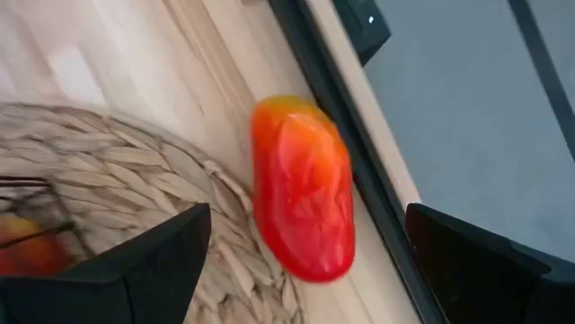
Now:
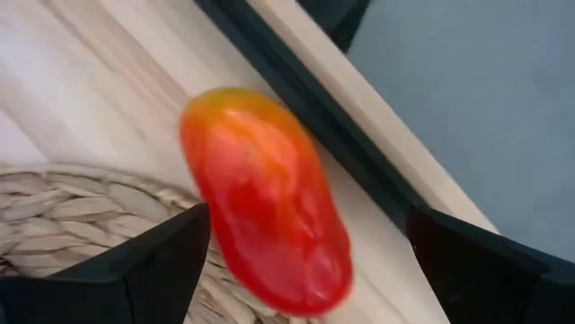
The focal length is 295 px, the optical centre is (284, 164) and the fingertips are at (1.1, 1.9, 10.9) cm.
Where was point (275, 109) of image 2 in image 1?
[329, 123]
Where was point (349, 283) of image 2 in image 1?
[349, 265]
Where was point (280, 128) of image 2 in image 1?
[334, 139]
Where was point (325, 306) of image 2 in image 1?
[326, 278]
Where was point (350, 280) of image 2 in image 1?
[350, 263]
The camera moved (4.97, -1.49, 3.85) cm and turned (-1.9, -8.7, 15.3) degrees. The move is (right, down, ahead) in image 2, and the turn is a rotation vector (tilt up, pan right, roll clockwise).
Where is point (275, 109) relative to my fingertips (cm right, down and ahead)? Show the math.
In image 1: (329, 123)
Lens distortion: small
Corrected for the turn = (329, 123) rotated by (1.9, 8.7, -15.3) degrees = (362, 95)
Parallax in x = 362 − 275 = 87 px
Pixels from centre = 362 − 284 = 78 px
Depth = (focal length × move right − pixels from centre × move ahead) / parallax = (295 × 4.97 − 78 × 3.85) / 87 = (1466.15 − 300.3) / 87 = 1165.85 / 87 = 13.4 cm
Right of the camera = (x − centre x) × depth / focal length = (275 − 284) × 13.4 / 295 = -0.4 cm
Down from the camera = (y − centre y) × depth / focal length = (109 − 164) × 13.4 / 295 = -2.5 cm
From the fingertips = (right, down, depth) − fingertips = (-0.4, -2.5, 13.4) − (1.1, 1.9, 10.9) = (-1.5, -4.4, 2.5) cm
Would closing now pinch that exact spot? no
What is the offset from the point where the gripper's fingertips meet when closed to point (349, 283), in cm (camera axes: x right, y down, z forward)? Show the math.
In image 1: (349, 265)
Lens distortion: small
Corrected for the turn = (349, 265) rotated by (1.9, 8.7, -15.3) degrees = (421, 232)
Parallax in x = 421 − 349 = 72 px
Pixels from centre = 421 − 284 = 137 px
Depth = (focal length × move right − pixels from centre × move ahead) / parallax = (295 × 4.97 − 137 × 3.85) / 72 = (1466.15 − 527.45) / 72 = 938.7 / 72 = 13.0 cm
Right of the camera = (x − centre x) × depth / focal length = (349 − 284) × 13.0 / 295 = 2.9 cm
Down from the camera = (y − centre y) × depth / focal length = (283 − 164) × 13.0 / 295 = 5.2 cm
From the fingertips = (right, down, depth) − fingertips = (2.9, 5.2, 13.0) − (1.1, 1.9, 10.9) = (1.8, 3.3, 2.1) cm
Would closing now pinch that exact spot? no
